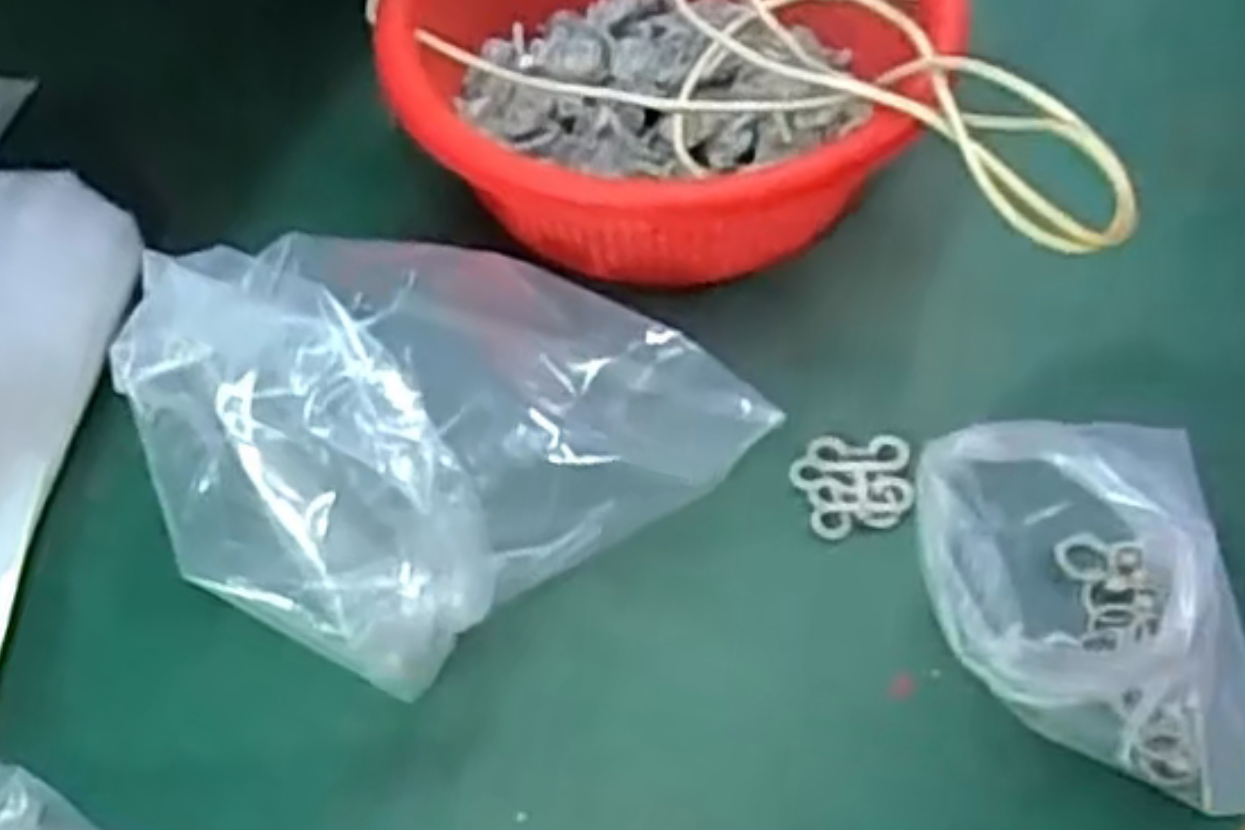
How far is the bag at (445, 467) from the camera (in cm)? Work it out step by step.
Opposite edges: (132, 420), (780, 420)
Actual span ≈ 22.2 cm
Span in pixels = 780 - 132 = 648 px
Focal length ≈ 1430 px
Depth = focal length * actual span / span in pixels = 1430 * 22.2 / 648 = 49.0 cm
